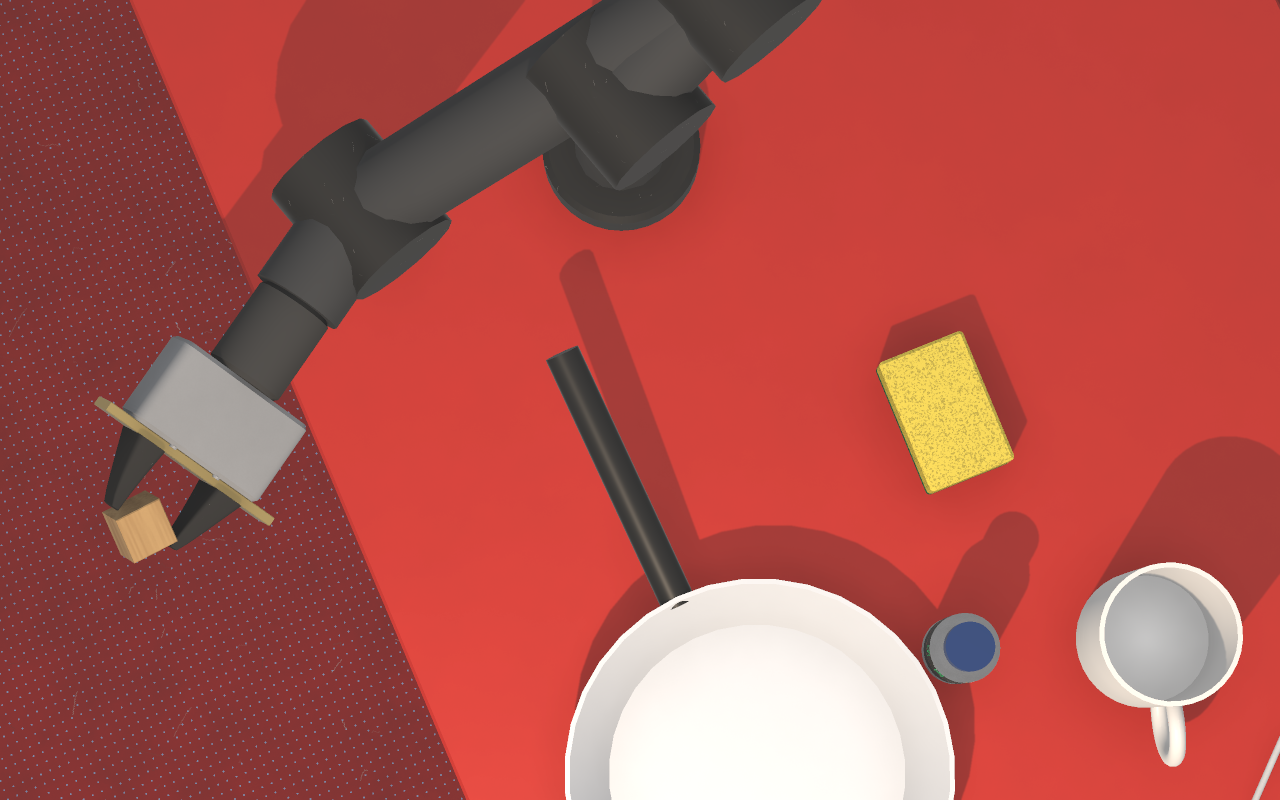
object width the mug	10cm
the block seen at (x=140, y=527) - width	3cm
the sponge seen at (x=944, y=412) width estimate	6cm
